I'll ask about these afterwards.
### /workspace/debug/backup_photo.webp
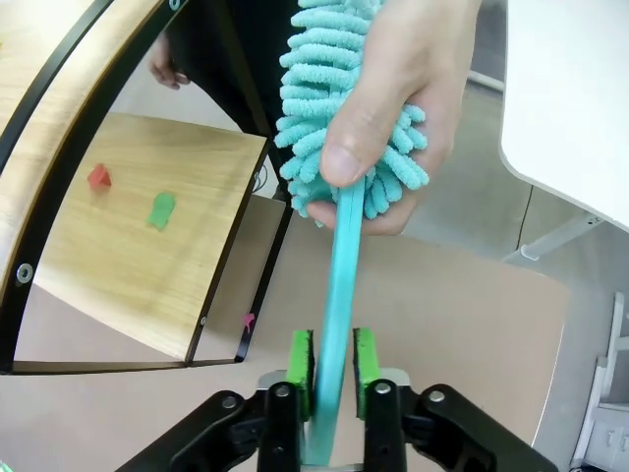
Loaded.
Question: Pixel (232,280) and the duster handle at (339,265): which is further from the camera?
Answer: pixel (232,280)

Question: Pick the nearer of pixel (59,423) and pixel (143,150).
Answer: pixel (143,150)

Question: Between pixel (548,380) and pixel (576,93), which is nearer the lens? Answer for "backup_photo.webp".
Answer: pixel (548,380)

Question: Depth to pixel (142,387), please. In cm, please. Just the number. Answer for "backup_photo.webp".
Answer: 43.2

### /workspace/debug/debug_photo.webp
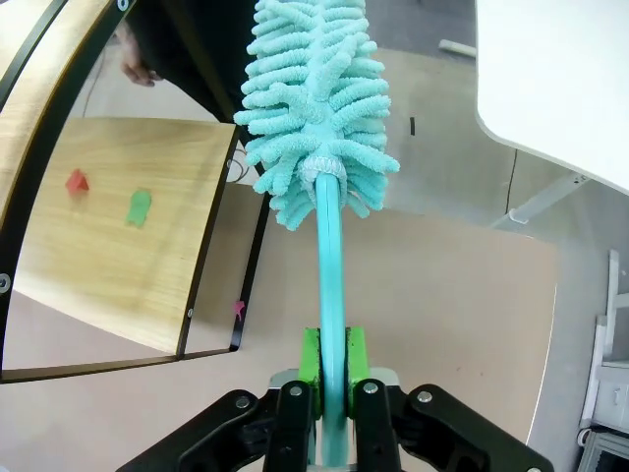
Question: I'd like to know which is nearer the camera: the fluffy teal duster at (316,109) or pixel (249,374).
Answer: fluffy teal duster at (316,109)

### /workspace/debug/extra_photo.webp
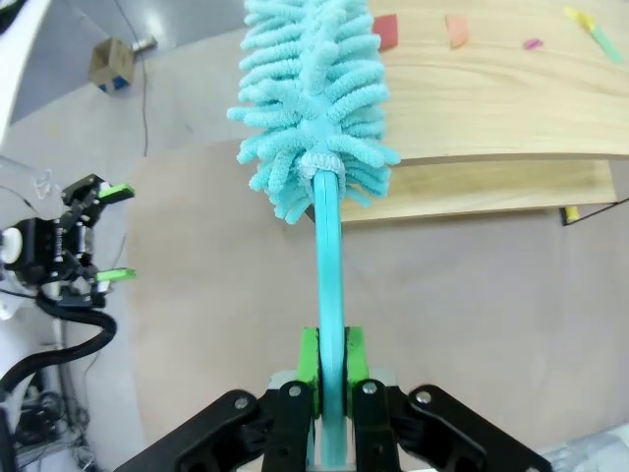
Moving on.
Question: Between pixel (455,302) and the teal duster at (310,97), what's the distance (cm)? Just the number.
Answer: 44.1

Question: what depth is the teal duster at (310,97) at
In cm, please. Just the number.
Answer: 13.7

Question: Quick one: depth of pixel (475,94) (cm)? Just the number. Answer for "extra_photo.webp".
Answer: 19.4

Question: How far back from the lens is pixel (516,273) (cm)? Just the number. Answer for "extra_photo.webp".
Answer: 46.9

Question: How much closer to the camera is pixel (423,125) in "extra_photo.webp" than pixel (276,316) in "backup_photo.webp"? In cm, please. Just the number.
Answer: 22.5

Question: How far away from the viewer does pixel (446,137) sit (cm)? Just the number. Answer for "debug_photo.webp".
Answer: 119.5

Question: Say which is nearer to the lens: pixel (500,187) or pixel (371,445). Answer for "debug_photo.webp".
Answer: pixel (371,445)

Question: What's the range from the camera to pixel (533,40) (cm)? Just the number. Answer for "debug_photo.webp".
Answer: 41.9

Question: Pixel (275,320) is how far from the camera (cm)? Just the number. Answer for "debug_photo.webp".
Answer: 42.0

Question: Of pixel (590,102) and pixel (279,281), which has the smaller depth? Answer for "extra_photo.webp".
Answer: pixel (590,102)

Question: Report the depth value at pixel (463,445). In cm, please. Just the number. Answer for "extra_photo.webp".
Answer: 7.7

